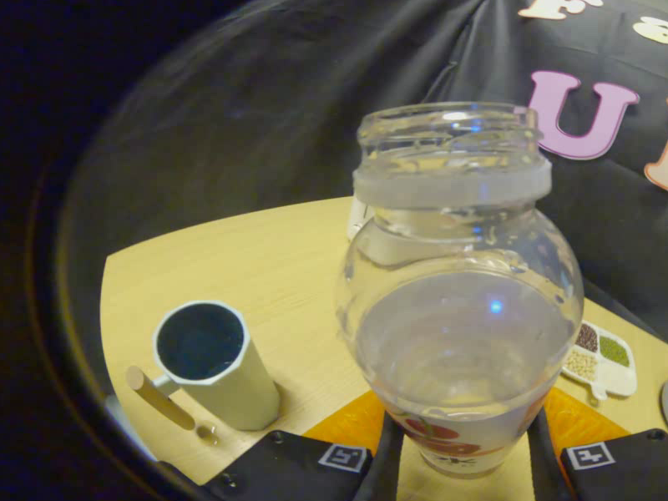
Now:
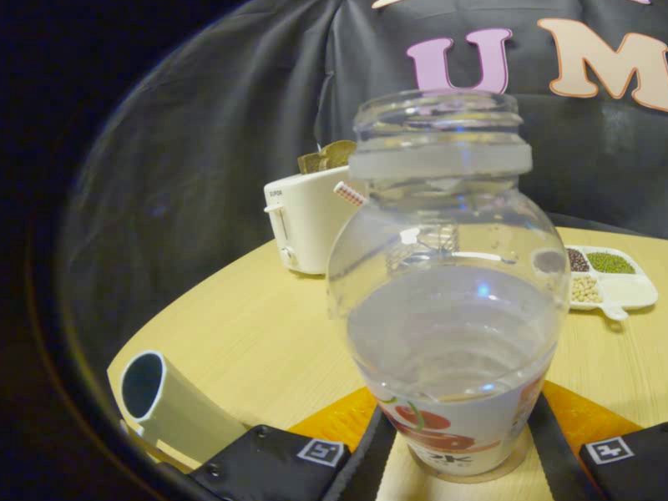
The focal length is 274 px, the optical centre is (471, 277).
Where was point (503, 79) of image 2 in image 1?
[607, 143]
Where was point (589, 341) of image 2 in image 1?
hidden
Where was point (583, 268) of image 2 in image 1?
[592, 348]
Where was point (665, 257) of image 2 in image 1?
[657, 361]
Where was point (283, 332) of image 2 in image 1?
[325, 308]
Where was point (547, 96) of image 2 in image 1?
[637, 175]
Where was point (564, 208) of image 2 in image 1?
[599, 279]
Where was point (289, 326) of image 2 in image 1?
[333, 305]
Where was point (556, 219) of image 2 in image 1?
[586, 283]
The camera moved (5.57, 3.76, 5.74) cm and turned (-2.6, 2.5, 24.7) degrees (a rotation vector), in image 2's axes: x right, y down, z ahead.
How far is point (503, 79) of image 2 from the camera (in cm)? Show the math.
In image 1: (607, 143)
Lens distortion: too large to triangulate
Depth by eye ~ 51.4 cm
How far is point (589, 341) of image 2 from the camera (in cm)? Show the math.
In image 1: hidden, so can't triangulate
Depth by eye ~ 24.5 cm
